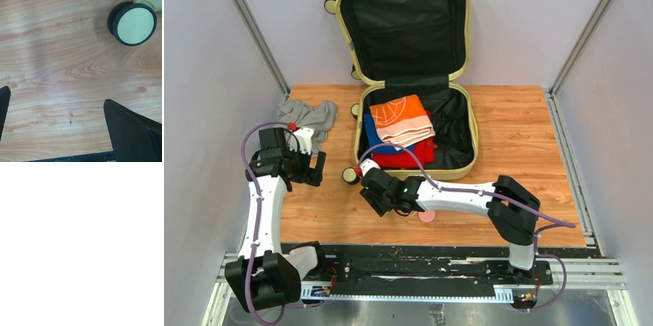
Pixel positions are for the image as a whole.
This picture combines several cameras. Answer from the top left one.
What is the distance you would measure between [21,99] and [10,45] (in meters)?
0.101

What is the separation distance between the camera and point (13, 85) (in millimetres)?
284

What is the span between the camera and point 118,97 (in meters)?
0.301

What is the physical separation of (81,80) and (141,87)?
0.346 feet

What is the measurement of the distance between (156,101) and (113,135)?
0.685 ft

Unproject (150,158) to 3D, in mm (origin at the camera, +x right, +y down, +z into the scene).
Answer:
(32, 36, 80)

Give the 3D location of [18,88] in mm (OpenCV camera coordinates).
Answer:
(-115, 13, 286)

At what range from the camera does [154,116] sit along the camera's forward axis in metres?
0.314

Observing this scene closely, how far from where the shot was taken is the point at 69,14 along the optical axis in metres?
0.261

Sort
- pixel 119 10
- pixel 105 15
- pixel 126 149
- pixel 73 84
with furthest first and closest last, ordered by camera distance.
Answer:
pixel 73 84, pixel 105 15, pixel 119 10, pixel 126 149

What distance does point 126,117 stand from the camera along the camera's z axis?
105mm

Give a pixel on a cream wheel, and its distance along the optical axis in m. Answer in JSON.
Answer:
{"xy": [134, 23], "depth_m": 0.220}

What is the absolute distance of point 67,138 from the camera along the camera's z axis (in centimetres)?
31.6

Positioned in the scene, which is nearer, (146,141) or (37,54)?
(146,141)

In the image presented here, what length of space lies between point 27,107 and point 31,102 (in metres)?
0.013

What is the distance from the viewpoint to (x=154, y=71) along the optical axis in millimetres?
293

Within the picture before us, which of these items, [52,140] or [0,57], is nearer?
[0,57]

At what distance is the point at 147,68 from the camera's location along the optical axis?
291 mm
